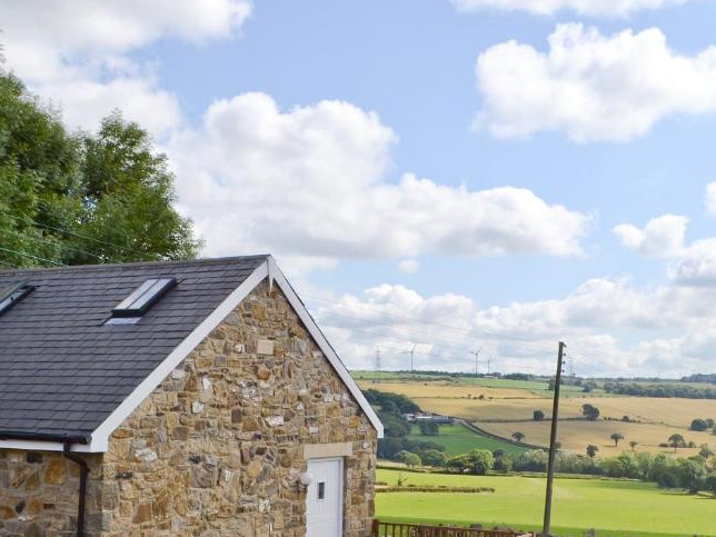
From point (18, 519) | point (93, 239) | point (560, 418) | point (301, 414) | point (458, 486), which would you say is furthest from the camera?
point (560, 418)

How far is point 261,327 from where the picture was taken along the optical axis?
49.4 ft

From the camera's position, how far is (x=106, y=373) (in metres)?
13.5

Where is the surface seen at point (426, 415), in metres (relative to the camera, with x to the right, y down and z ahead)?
(4.43, 9.42, 63.54)

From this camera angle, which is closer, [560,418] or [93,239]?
[93,239]

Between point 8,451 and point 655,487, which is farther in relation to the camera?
point 655,487

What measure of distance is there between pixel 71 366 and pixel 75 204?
2315cm

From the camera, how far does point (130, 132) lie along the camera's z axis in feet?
136

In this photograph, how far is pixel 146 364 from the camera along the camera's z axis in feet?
43.4

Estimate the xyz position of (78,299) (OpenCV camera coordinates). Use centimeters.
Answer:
(-454, 50, 1650)

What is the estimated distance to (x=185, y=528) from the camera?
13.4m

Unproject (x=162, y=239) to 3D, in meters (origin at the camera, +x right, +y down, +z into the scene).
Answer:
(-7.06, -1.07, 36.41)

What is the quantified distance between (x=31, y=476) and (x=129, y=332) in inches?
98.9

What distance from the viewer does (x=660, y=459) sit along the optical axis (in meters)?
51.8

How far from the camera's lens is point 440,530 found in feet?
60.6

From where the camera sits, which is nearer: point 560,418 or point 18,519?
point 18,519

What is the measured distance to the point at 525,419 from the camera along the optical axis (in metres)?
65.0

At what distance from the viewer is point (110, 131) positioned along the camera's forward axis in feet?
135

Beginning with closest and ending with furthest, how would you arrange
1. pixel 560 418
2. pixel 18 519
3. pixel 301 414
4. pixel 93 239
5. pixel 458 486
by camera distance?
pixel 18 519 → pixel 301 414 → pixel 93 239 → pixel 458 486 → pixel 560 418

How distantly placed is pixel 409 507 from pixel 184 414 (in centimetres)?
2377

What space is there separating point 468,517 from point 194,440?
2183 cm

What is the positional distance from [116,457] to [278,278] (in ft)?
13.4

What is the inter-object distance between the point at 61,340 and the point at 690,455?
159 feet
